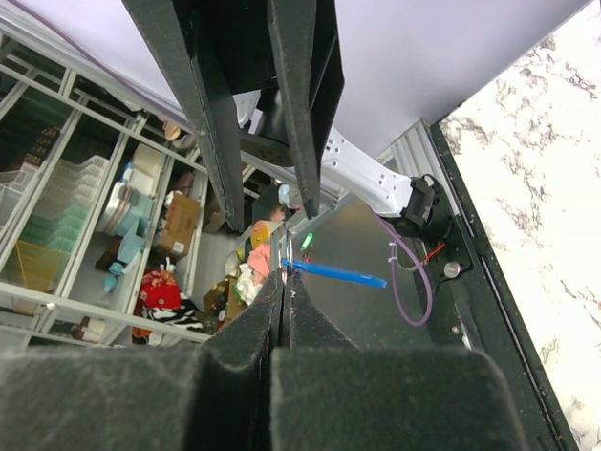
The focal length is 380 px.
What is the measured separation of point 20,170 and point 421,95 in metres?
2.187

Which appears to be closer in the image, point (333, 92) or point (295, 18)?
point (295, 18)

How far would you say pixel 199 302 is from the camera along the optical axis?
2.498 metres

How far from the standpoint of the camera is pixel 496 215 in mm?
616

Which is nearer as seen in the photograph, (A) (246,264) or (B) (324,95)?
(B) (324,95)

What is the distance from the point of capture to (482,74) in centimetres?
76.8

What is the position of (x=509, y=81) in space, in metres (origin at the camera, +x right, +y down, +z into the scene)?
(0.394, -0.271, 0.697)

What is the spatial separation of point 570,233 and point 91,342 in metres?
2.233

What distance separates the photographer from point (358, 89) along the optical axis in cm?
78.9

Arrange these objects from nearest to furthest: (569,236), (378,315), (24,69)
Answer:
(569,236) < (378,315) < (24,69)

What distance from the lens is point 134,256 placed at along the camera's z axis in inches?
87.57

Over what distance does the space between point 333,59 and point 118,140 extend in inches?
107.10

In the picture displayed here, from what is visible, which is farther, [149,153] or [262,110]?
[149,153]

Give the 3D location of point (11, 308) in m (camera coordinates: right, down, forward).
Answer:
(-1.492, 0.428, 1.926)

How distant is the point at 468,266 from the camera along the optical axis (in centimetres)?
61.8

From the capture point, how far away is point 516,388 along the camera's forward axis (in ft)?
1.630

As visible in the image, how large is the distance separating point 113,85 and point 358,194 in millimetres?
525

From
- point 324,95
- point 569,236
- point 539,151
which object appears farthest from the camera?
point 539,151

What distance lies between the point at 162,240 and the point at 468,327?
2054mm

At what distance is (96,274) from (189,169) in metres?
1.009

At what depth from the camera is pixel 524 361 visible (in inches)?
19.79

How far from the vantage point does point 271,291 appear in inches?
4.56

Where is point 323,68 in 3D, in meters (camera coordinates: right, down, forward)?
(0.010, -0.066, 0.156)
